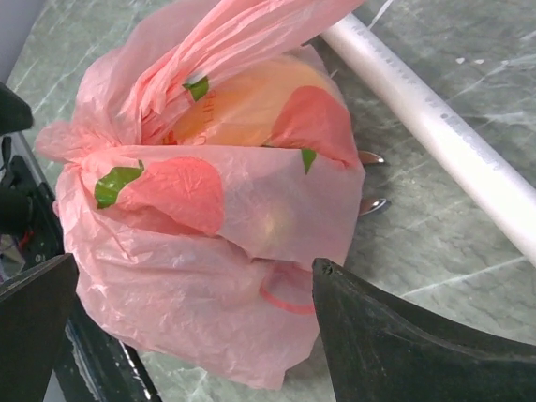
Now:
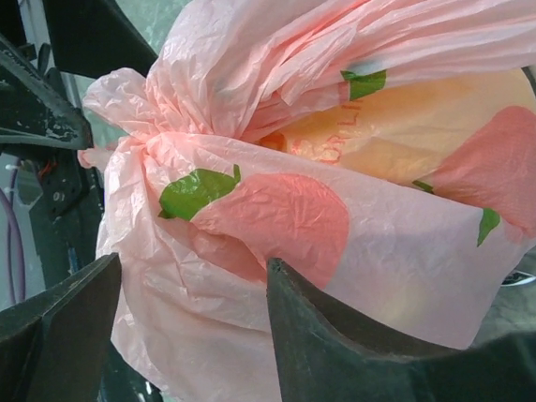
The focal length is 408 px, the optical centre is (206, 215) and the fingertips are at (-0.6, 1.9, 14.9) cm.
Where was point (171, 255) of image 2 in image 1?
[109, 231]
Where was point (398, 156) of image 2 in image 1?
[244, 132]
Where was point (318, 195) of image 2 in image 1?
[196, 166]
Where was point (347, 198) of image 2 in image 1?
[215, 163]
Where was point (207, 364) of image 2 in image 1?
[151, 299]
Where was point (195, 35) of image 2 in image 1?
[92, 85]
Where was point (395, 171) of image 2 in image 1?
[246, 141]
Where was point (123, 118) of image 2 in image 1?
[63, 151]
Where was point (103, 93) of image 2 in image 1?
[46, 138]
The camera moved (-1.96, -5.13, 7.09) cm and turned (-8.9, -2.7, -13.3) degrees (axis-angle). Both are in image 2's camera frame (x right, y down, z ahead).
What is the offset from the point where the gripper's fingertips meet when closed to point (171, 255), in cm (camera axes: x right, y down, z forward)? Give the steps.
Match in image 1: (109, 231)
Lens distortion: small
With the camera's turn undone = (109, 231) rotated by (8.9, 2.7, 13.3) degrees = (134, 147)
Shift in y = 147 − 255 = -108 px
Pixels from centre = 147 − 215 = -68 px
Depth = (focal length × move down − pixels from centre × move ahead) / shift = (408 × (-5.13) − (-68) × 7.09) / (-108) = (-2093.04 − (-482.12)) / (-108) = -1610.92 / (-108) = 14.9 cm
Right of the camera = (x − centre x) × depth / focal length = (171 − 206) × 14.9 / 408 = -1.3 cm
Down from the camera = (y − centre y) × depth / focal length = (255 − 215) × 14.9 / 408 = 1.5 cm
Offset = (right, down, depth) − fingertips = (-1.3, 1.5, 14.9) − (-0.6, 1.9, 14.9) = (-0.7, -0.4, 0.0) cm
Between the fingers? yes
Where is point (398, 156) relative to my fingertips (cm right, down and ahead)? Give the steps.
Match in image 1: (244, 132)
Lens distortion: small
With the camera's turn undone = (244, 132) rotated by (8.9, 2.7, 13.3) degrees = (292, 77)
Shift in x = 292 − 398 = -106 px
Pixels from centre = 292 − 206 = 86 px
Depth = (focal length × move right − pixels from centre × move ahead) / shift = (408 × (-1.96) − 86 × 7.09) / (-106) = (-799.68 − 609.74) / (-106) = -1409.42 / (-106) = 13.3 cm
Right of the camera = (x − centre x) × depth / focal length = (398 − 206) × 13.3 / 408 = 6.3 cm
Down from the camera = (y − centre y) × depth / focal length = (156 − 215) × 13.3 / 408 = -1.9 cm
Offset = (right, down, depth) − fingertips = (6.3, -1.9, 13.3) − (-0.6, 1.9, 14.9) = (6.9, -3.8, -1.6) cm
Between the fingers? no
